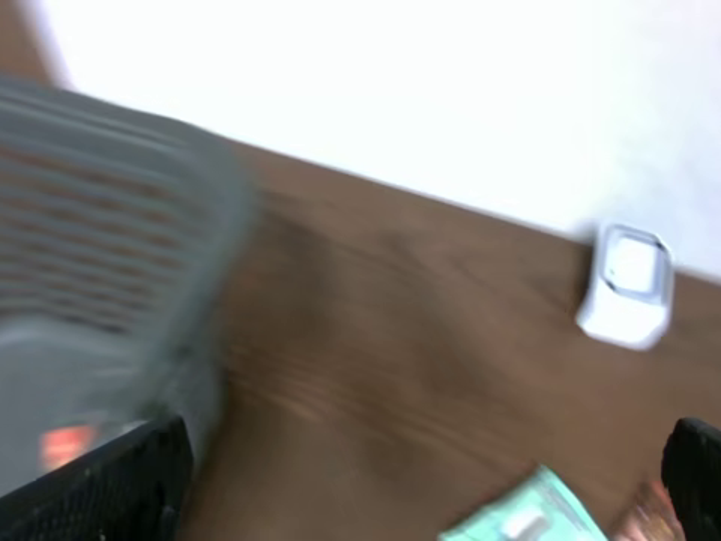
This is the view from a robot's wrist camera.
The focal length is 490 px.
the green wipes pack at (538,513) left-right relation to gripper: Right.
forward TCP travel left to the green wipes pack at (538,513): 22 cm.
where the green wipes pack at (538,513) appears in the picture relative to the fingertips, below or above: Below.
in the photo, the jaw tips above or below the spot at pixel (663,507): Above.
